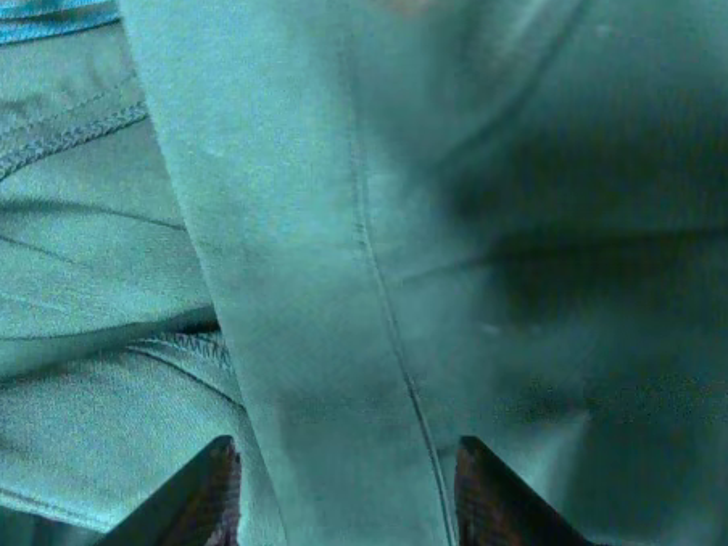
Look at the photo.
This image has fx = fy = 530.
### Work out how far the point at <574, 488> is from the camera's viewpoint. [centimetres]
15.1

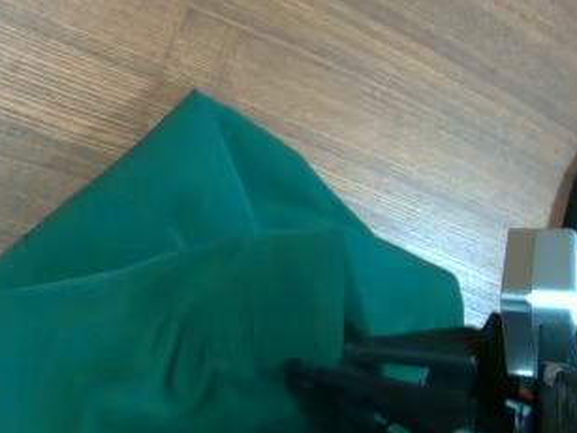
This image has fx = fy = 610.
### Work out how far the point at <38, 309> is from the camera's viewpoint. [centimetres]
29.5

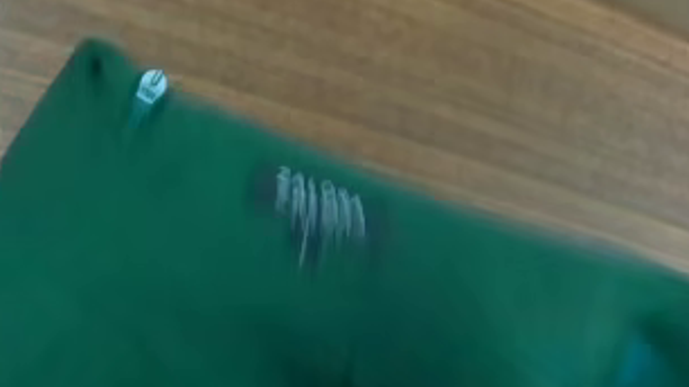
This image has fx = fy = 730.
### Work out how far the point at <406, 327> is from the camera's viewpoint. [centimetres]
26.7

